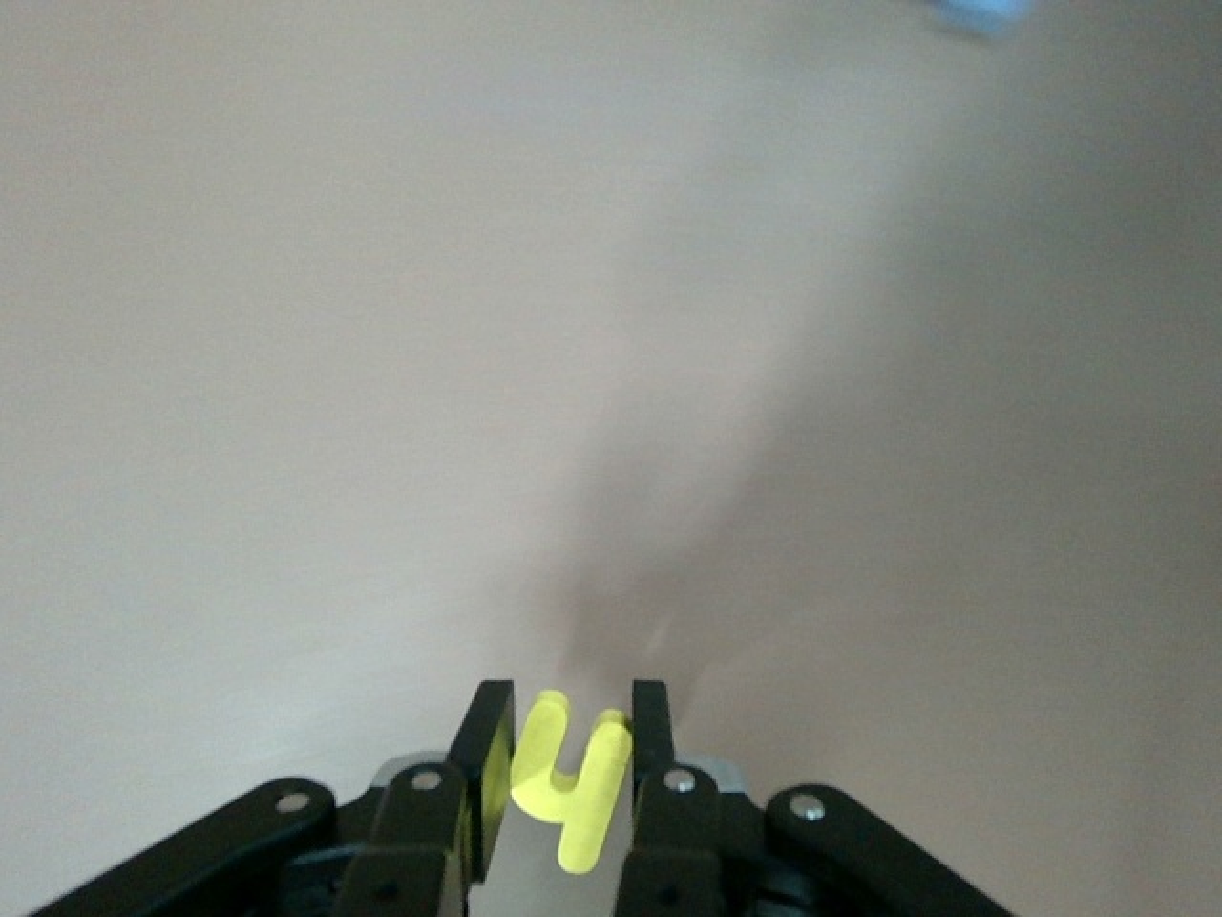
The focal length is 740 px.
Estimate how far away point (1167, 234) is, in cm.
17.8
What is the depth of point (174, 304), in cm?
18.8
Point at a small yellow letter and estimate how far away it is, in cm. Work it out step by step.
Location: (571, 789)
Opposite edges: (512, 764), (617, 799)
Span in pixels = sqrt((617 - 512)**2 + (799 - 764)**2) = 111 px
Actual span ~ 2.2 cm
Depth = focal length * actual span / span in pixels = 740 * 2.2 / 111 = 14.7 cm
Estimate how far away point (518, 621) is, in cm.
18.7
